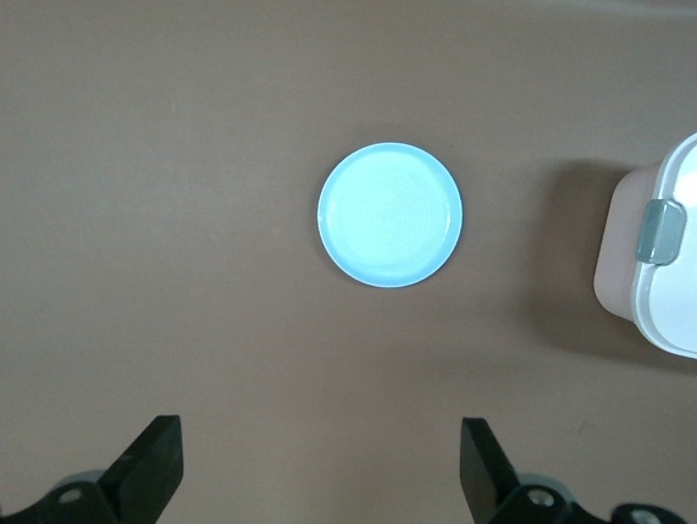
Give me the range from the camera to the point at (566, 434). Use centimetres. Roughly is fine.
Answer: around 64 centimetres
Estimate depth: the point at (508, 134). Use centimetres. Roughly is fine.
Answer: around 62 centimetres
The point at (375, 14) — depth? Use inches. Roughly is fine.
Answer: around 24 inches
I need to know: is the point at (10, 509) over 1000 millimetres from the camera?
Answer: no
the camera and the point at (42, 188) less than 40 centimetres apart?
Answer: no
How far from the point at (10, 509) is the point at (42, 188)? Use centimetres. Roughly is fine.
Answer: around 45 centimetres
